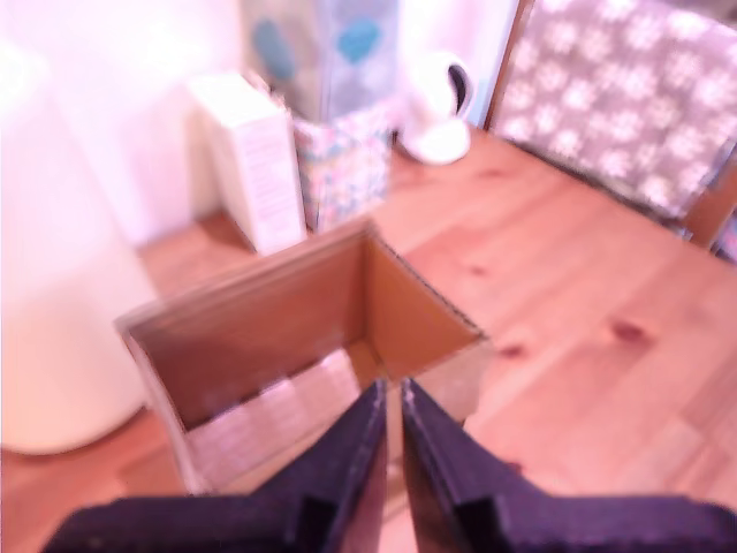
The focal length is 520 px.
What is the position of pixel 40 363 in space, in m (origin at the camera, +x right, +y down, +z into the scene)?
(-0.198, 0.049, 0.313)

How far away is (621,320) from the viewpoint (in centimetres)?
47.8

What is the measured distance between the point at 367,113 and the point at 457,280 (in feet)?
0.61

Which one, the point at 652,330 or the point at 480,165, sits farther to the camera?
the point at 480,165

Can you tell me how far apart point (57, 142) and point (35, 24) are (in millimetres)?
186

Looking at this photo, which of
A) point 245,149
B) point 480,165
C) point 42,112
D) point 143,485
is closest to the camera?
point 42,112

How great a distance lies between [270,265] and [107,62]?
0.917ft

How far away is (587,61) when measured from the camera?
577 mm

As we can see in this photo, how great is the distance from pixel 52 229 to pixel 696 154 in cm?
57.3

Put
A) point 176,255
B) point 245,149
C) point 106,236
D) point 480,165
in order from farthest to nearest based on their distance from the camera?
point 480,165 → point 176,255 → point 245,149 → point 106,236

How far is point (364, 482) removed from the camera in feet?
0.28

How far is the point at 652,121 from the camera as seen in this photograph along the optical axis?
555mm

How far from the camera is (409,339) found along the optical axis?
0.33m

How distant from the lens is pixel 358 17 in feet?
1.39

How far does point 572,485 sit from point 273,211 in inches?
13.93

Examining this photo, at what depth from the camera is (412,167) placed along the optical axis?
2.106 ft

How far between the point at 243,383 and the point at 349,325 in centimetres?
8.5

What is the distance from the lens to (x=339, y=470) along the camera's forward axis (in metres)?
0.09

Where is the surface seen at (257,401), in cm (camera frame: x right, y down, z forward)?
(-8.8, 9.2, 39.9)

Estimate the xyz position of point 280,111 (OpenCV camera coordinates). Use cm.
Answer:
(-7.8, -14.6, 44.6)

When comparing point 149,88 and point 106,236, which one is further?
point 149,88

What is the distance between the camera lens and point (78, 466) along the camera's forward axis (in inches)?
15.25

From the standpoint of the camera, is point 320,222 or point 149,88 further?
point 320,222
